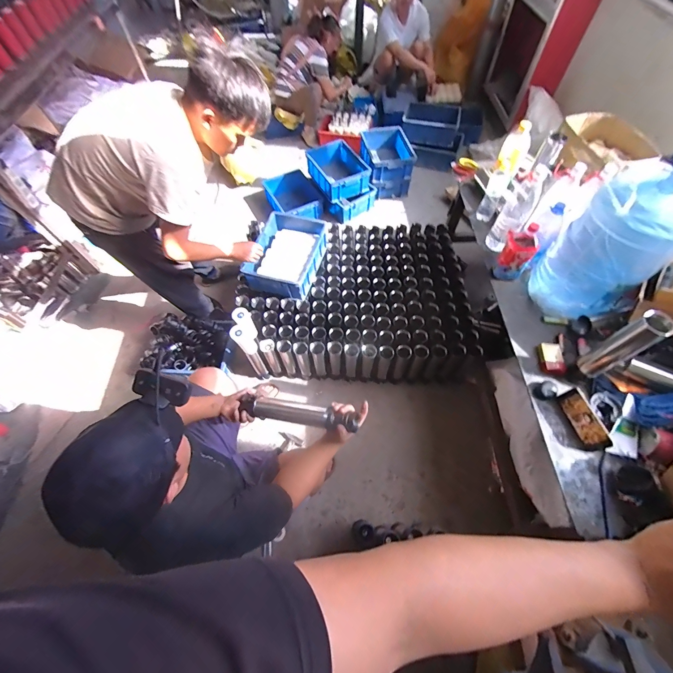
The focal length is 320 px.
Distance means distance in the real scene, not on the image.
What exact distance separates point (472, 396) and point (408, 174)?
5.548ft

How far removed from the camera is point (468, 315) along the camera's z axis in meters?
1.483

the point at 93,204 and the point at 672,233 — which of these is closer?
the point at 672,233

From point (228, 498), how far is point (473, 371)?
121.6 cm

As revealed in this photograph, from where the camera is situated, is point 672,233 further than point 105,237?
No

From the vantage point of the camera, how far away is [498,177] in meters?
1.223

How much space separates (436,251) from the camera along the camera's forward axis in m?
1.716

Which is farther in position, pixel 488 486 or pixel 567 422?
pixel 488 486

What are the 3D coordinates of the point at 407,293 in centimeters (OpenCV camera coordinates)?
(35.2, -21.3, 157.4)

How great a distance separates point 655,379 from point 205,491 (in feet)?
4.065

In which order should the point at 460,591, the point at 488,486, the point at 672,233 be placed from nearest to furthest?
the point at 460,591 → the point at 672,233 → the point at 488,486

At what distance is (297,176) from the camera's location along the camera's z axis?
2405 millimetres

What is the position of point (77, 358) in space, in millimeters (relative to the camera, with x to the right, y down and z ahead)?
(-1492, 128, 1818)

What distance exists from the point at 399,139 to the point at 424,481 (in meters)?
2.395

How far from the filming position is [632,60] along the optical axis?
1839 mm

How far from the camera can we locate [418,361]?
1.442 m

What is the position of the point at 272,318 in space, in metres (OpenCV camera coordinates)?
(-0.310, -0.085, 1.521)

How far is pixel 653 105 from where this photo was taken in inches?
67.96

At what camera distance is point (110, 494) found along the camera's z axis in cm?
49.4

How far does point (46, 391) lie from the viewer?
5.756 ft

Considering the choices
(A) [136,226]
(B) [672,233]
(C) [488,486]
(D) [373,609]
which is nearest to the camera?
(D) [373,609]

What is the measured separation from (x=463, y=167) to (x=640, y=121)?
3.947ft

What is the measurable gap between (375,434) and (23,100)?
2462 millimetres
